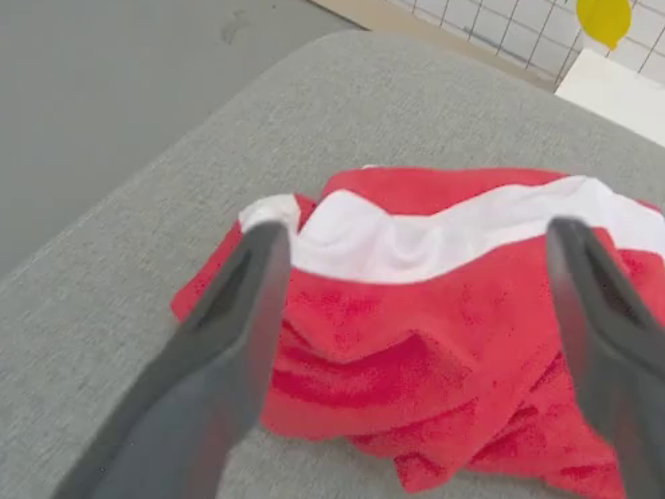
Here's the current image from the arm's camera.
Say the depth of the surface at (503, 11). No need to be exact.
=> 91 centimeters, roughly.
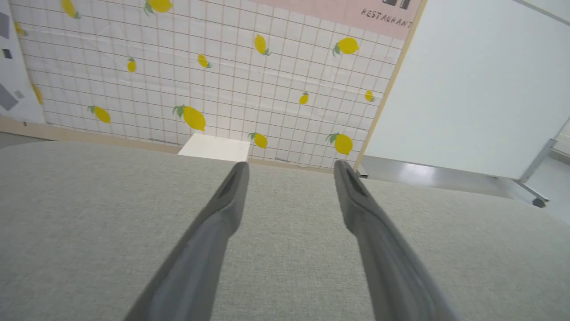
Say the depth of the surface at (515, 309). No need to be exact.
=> 21 centimeters, roughly.
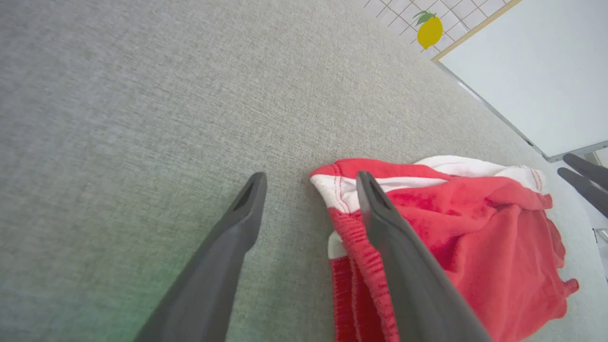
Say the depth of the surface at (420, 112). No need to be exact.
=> 22 centimeters, roughly.
